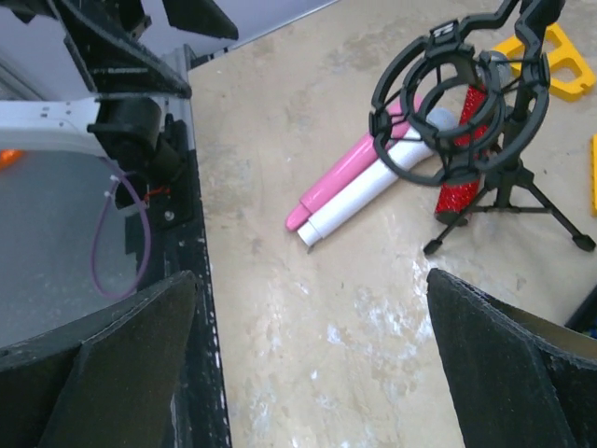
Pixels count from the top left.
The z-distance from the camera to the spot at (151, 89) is 13.4 inches.
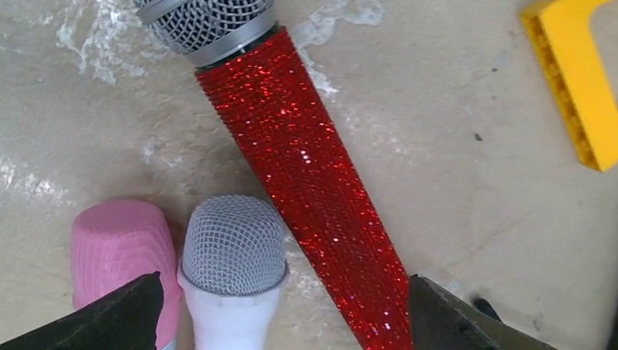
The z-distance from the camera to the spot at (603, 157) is 9.5 inches.
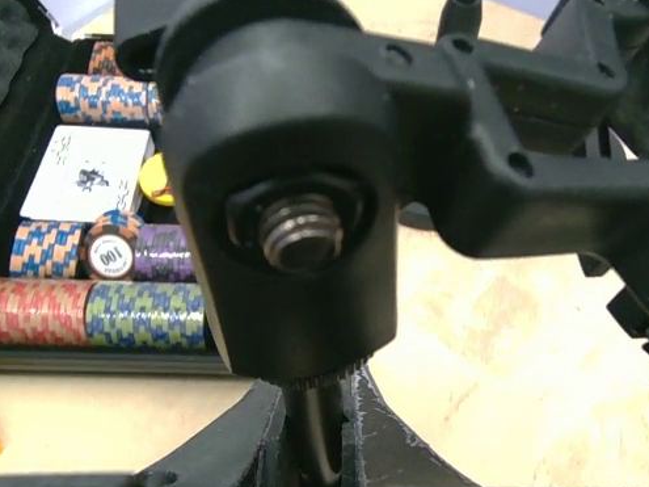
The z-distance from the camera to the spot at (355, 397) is 4.2 inches.
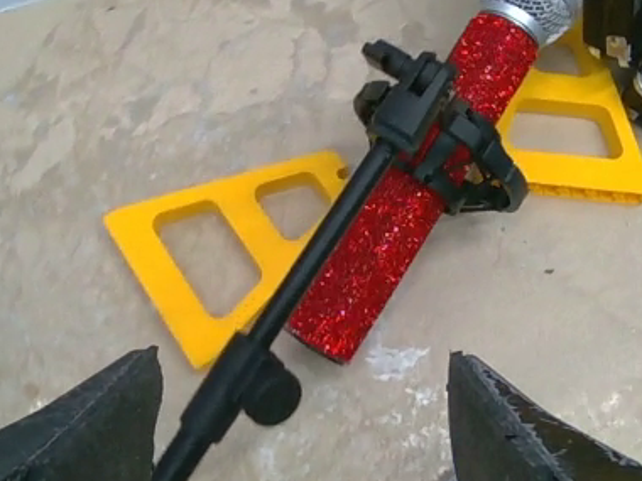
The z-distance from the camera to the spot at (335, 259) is 13.4 inches.
